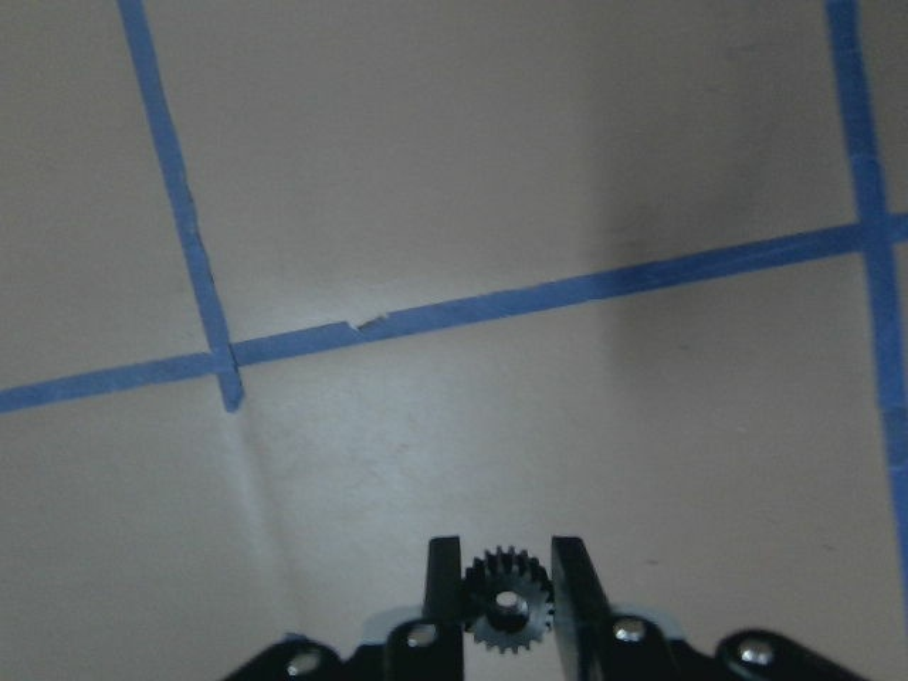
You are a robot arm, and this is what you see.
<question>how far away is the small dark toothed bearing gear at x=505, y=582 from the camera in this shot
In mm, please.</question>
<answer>136 mm</answer>
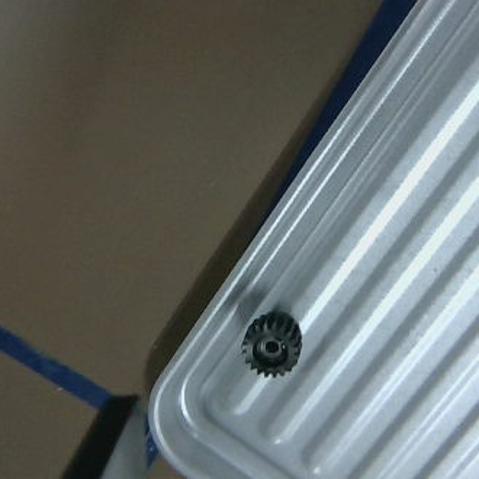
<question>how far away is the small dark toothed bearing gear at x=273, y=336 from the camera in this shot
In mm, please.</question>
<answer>248 mm</answer>
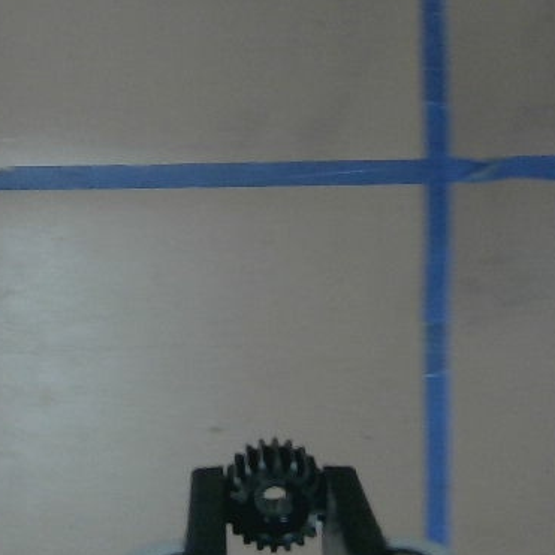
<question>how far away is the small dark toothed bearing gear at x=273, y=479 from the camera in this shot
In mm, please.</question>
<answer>143 mm</answer>
